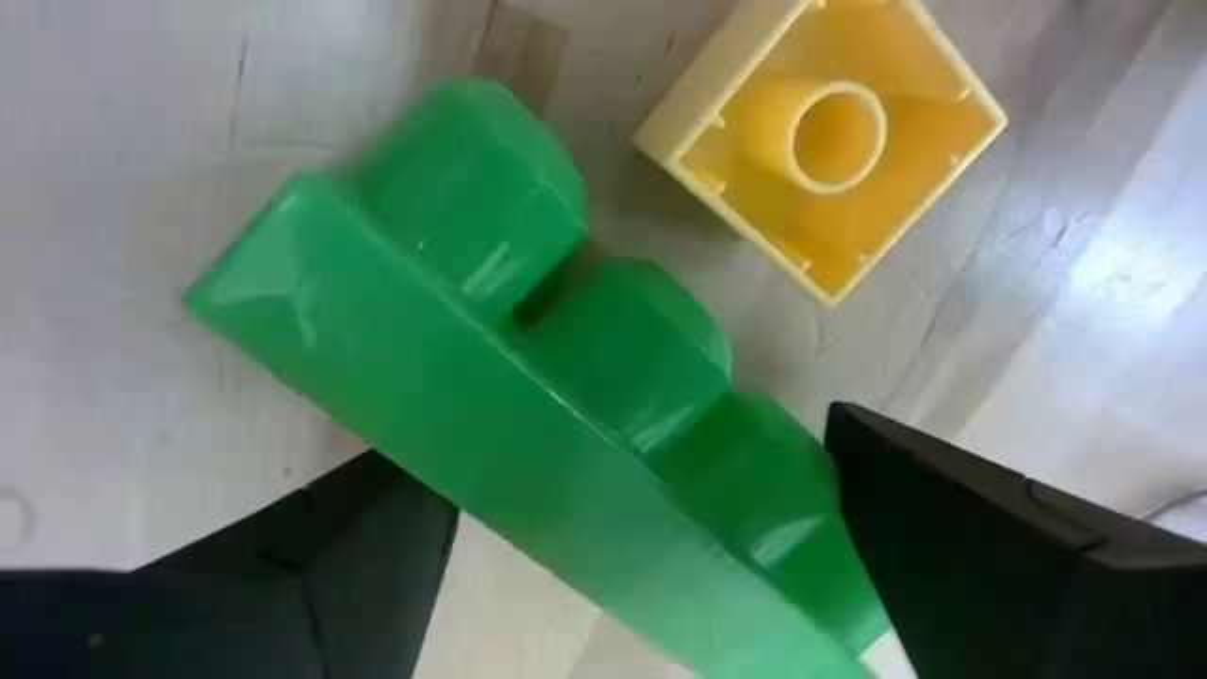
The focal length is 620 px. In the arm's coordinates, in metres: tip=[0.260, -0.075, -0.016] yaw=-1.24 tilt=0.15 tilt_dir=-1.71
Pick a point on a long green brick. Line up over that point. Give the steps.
Long green brick: at (568, 453)
Where the gripper would land: (658, 440)
Error right in the image ≈ -0.018 m
Error up in the image ≈ 0.020 m, after correcting for the viewing angle (in raw pixels, the point is below the landing spot)
Image right, in the arm's axes = (cos(yaw), sin(yaw)) = (cos(-1.24), sin(-1.24)) = (0.325, -0.946)
Image up, in the arm's axes = (-sin(yaw), cos(yaw)) = (0.946, 0.325)
Move = error right × image right + error up × image up = -0.018 × (0.325, -0.946) + 0.020 × (0.946, 0.325) = (0.013, 0.024) m
New position = tip + move = (0.260, -0.075) + (0.013, 0.024) = (0.273, -0.051) m
Length of the move = √(0.013² + 0.024²) = 0.027 m
Lined up to begin with (within 0.02 m)? 0.027 ≥ 0.02, so no
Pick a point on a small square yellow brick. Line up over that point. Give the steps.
Small square yellow brick: at (825, 140)
Where the gripper would land: (658, 440)
Error right in the image ≈ 0.015 m
Error up in the image ≈ 0.053 m
Image right, in the arm's axes = (cos(yaw), sin(yaw)) = (cos(-1.24), sin(-1.24)) = (0.325, -0.946)
Image up, in the arm's axes = (-sin(yaw), cos(yaw)) = (0.946, 0.325)
Move = error right × image right + error up × image up = 0.015 × (0.325, -0.946) + 0.053 × (0.946, 0.325) = (0.055, 0.003) m
New position = tip + move = (0.260, -0.075) + (0.055, 0.003) = (0.315, -0.072) m
Length of the move = √(0.055² + 0.003²) = 0.055 m
Lined up to begin with (within 0.02 m)? 0.055 ≥ 0.02, so no
